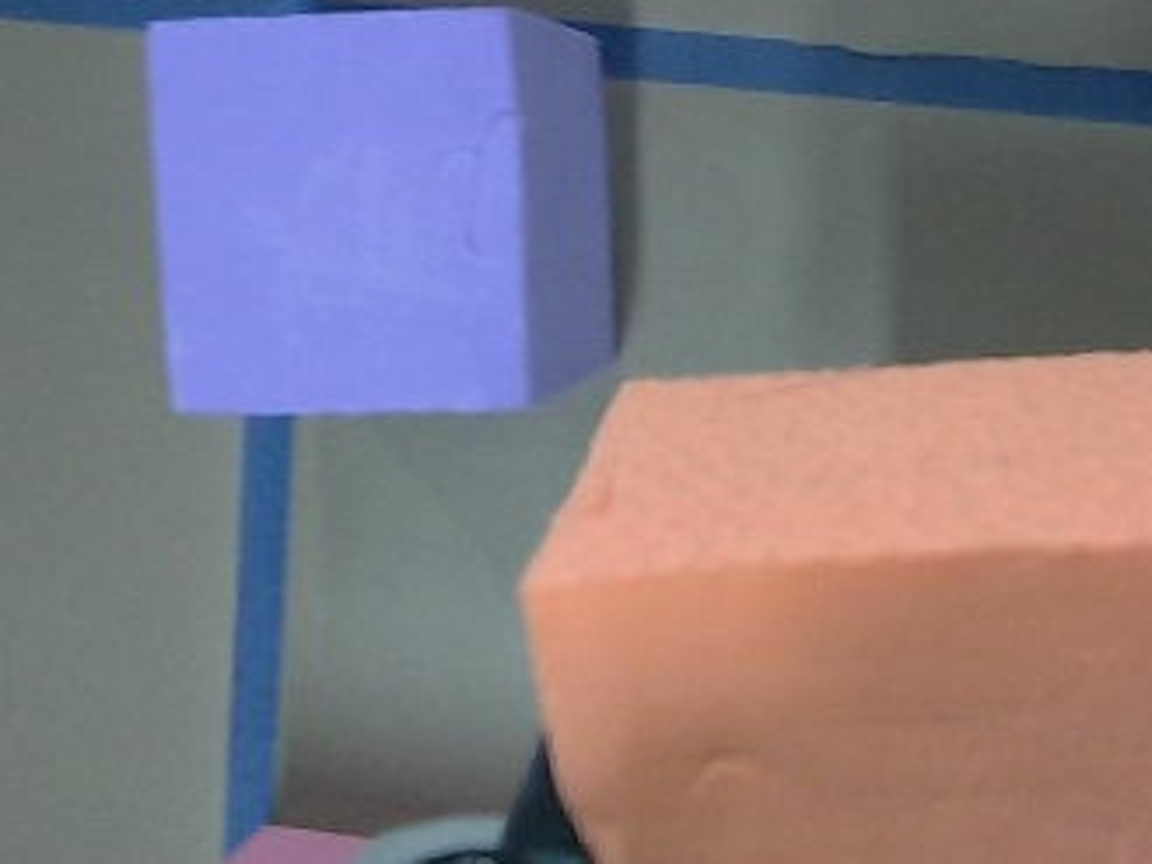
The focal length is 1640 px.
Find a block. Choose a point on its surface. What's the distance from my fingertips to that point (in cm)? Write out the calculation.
Where the fingertips would meet: at (930, 731), depth ≈ 15.9 cm
Block: at (383, 215), depth ≈ 24.8 cm
Ahead = object depth − fingertip depth = 24.8 − 15.9 = 8.9 cm
Right of the fingertips ≈ -7.7 cm
Down from the fingertips ≈ -5.7 cm
Straight-line distance = √(ahead² + right² + down²) = √(8.9² + (-7.7)² + (-5.7)²) = 13.1 cm
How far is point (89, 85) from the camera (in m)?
0.32
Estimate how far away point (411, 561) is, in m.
0.32
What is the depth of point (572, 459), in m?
0.31
